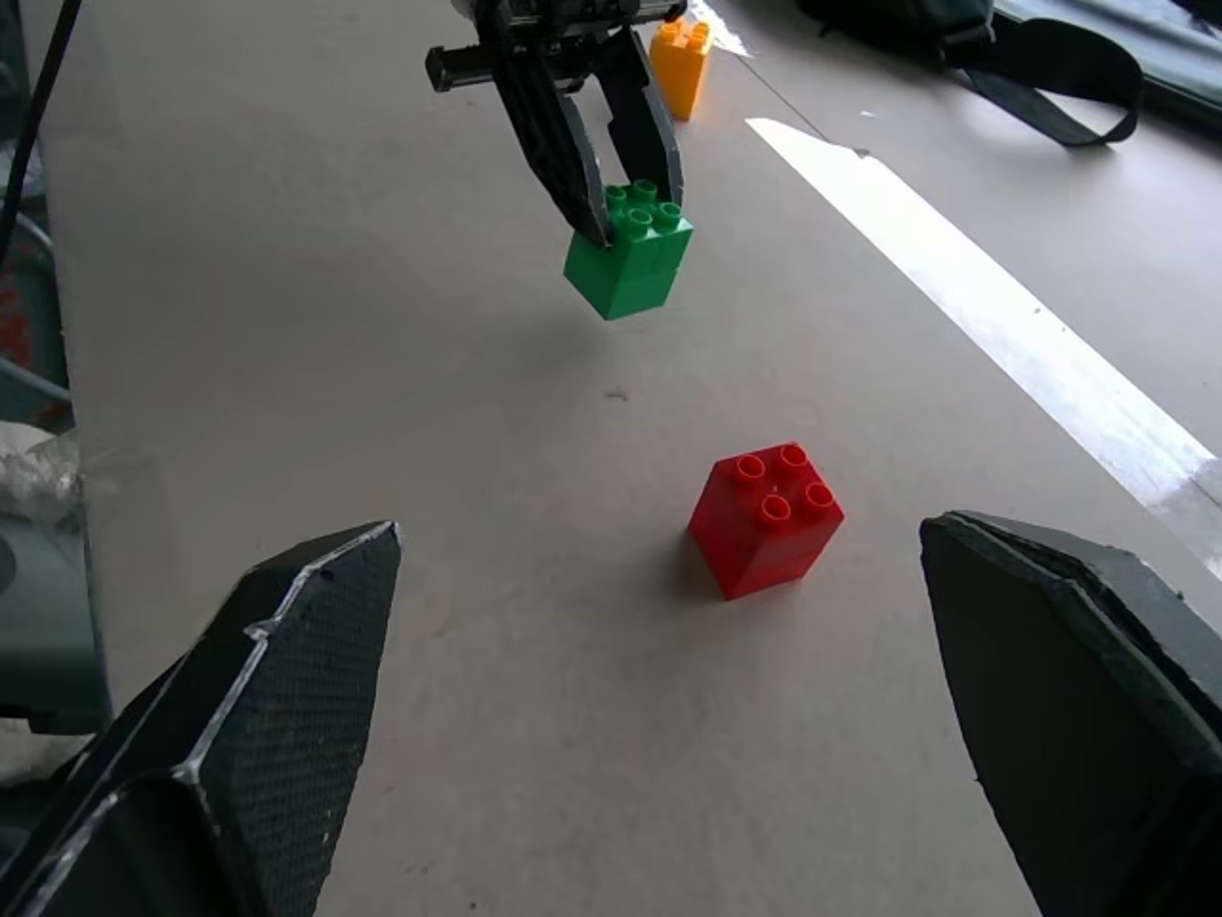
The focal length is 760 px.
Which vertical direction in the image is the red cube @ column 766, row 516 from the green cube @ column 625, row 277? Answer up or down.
down
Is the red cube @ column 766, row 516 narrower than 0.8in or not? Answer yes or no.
no
